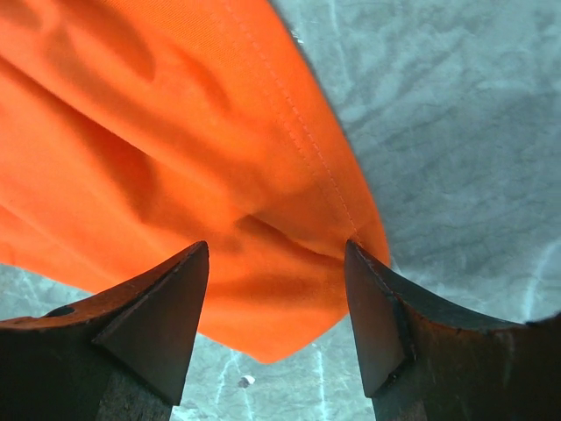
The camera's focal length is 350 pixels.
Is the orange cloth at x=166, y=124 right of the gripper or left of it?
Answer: left
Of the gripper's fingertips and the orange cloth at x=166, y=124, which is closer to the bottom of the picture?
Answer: the gripper's fingertips
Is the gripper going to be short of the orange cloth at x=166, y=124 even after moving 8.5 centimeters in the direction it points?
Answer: no
